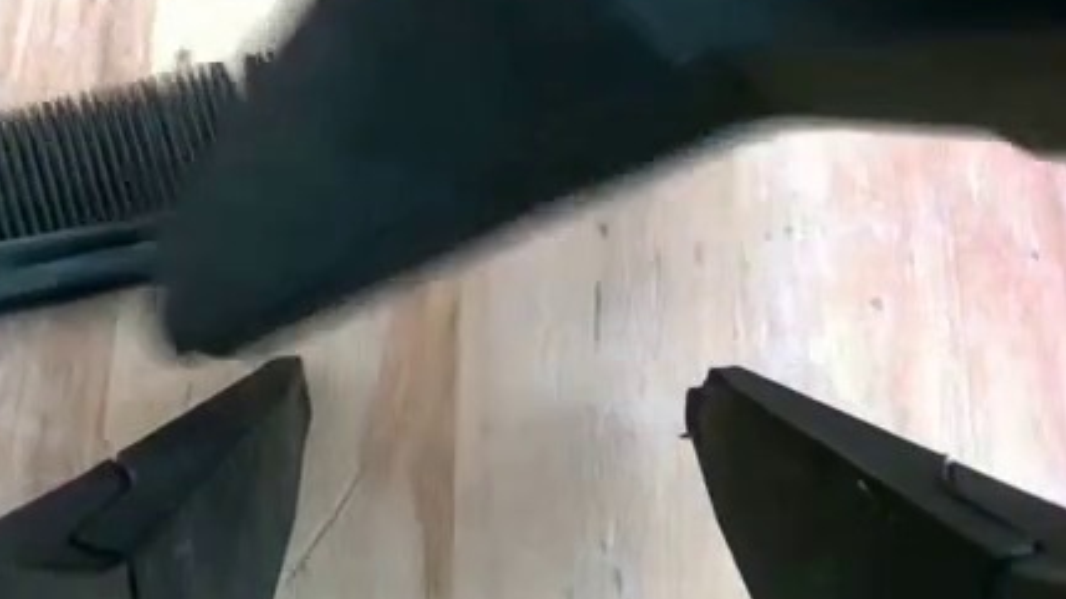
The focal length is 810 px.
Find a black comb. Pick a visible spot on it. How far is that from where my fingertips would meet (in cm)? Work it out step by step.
Where the fingertips would meet: pixel (495, 392), depth ≈ 10.9 cm
Black comb: pixel (43, 182), depth ≈ 10.3 cm
Forward = object depth - fingertip depth = 10.3 - 10.9 = -0.6 cm
Right of the fingertips ≈ -5.9 cm
Down from the fingertips ≈ -2.8 cm
Distance = sqrt(forward^2 + right^2 + down^2) = sqrt((-0.6)^2 + (-5.9)^2 + (-2.8)^2) = 6.6 cm
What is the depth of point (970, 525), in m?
0.062
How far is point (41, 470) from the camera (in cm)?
9.9
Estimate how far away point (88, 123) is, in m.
0.107
